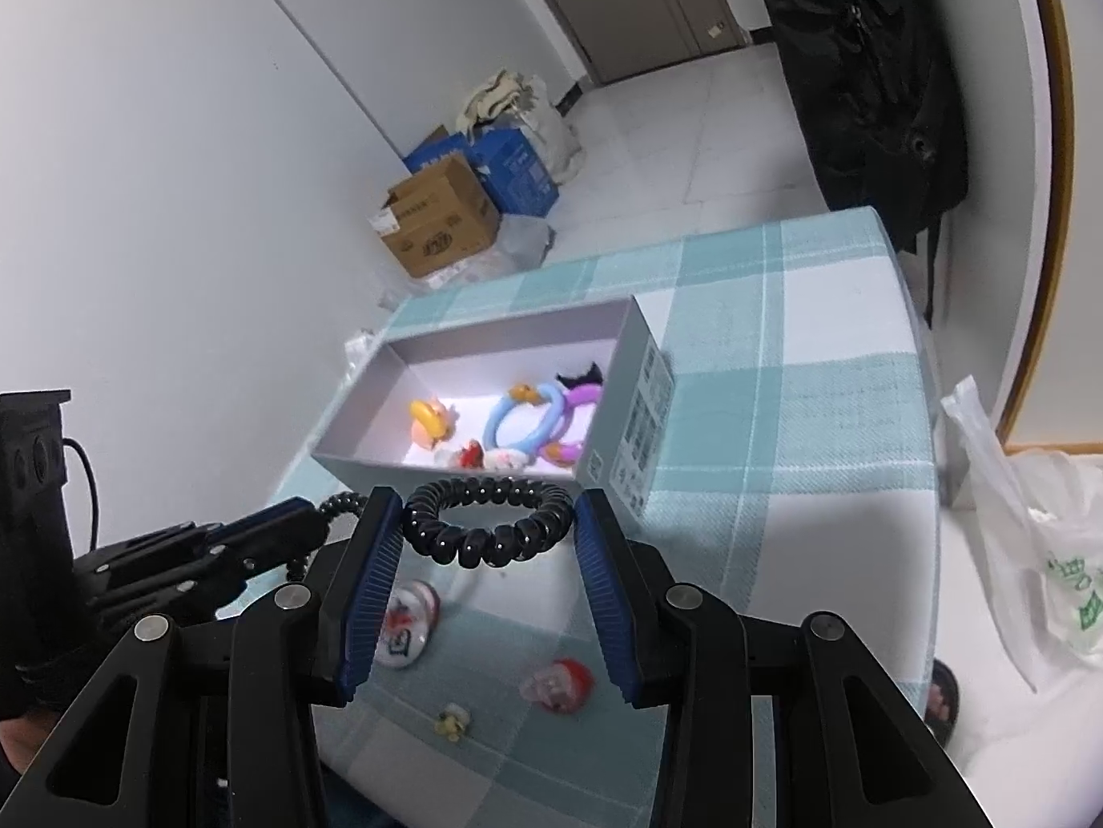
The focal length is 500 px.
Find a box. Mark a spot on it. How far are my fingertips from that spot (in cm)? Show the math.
Where the fingertips would meet: pixel (496, 508), depth ≈ 12.9 cm
Box: pixel (438, 219), depth ≈ 118.2 cm
Forward = object depth - fingertip depth = 118.2 - 12.9 = 105.3 cm
Right of the fingertips ≈ -13.4 cm
Down from the fingertips ≈ -41.4 cm
Straight-line distance = sqrt(forward^2 + right^2 + down^2) = sqrt(105.3^2 + (-13.4)^2 + (-41.4)^2) = 113.9 cm
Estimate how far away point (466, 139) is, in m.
1.249
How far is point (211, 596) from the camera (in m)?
0.135
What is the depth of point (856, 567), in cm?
13.3
